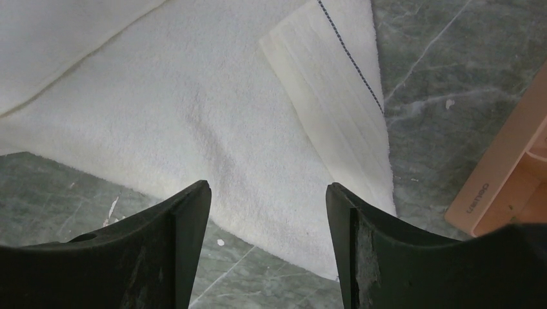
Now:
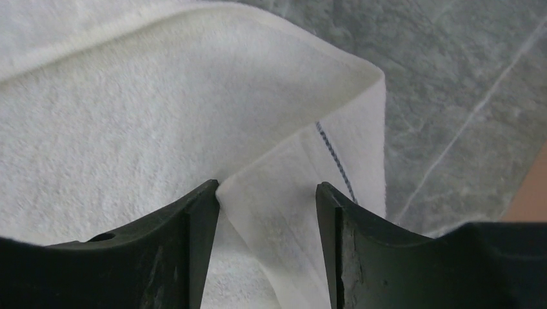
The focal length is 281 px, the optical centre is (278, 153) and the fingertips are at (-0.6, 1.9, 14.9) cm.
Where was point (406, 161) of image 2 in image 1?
[405, 36]
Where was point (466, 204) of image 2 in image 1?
[475, 76]
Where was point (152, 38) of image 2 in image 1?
out of view
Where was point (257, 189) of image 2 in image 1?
[285, 36]
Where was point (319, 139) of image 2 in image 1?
[321, 9]
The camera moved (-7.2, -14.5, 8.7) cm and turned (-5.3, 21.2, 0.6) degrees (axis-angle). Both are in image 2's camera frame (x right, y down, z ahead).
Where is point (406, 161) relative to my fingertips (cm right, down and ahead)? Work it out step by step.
Same point in image 1: (405, 36)
Lens distortion: small
Without the rotation = (405, 36) rotated by (5.3, -21.2, -0.6) degrees = (295, 15)
Disparity in y = 15 − 161 = -146 px
Pixels from centre = 15 − 153 = -138 px
Depth = (focal length × move down − pixels from centre × move ahead) / disparity = (281 × (-14.5) − (-138) × 8.7) / (-146) = (-4074.5 − (-1200.6)) / (-146) = -2873.9 / (-146) = 19.7 cm
Right of the camera = (x − centre x) × depth / focal length = (406 − 278) × 19.7 / 281 = 9.0 cm
Down from the camera = (y − centre y) × depth / focal length = (161 − 153) × 19.7 / 281 = 0.6 cm
From the fingertips = (right, down, depth) − fingertips = (9.0, 0.6, 19.7) − (-0.6, 1.9, 14.9) = (9.6, -1.3, 4.8) cm
Between the fingers? no
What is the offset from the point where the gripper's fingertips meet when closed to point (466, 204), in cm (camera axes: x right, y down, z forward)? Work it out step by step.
Same point in image 1: (475, 76)
Lens distortion: small
Without the rotation = (475, 76) rotated by (5.3, -21.2, -0.6) degrees = (349, 61)
Disparity in y = 61 − 204 = -143 px
Pixels from centre = 61 − 153 = -92 px
Depth = (focal length × move down − pixels from centre × move ahead) / disparity = (281 × (-14.5) − (-92) × 8.7) / (-143) = (-4074.5 − (-800.4)) / (-143) = -3274.1 / (-143) = 22.9 cm
Right of the camera ≈ 15.5 cm
Down from the camera ≈ 4.2 cm
From the fingertips = (right, down, depth) − fingertips = (15.5, 4.2, 22.9) − (-0.6, 1.9, 14.9) = (16.1, 2.3, 8.0) cm
Between the fingers? no
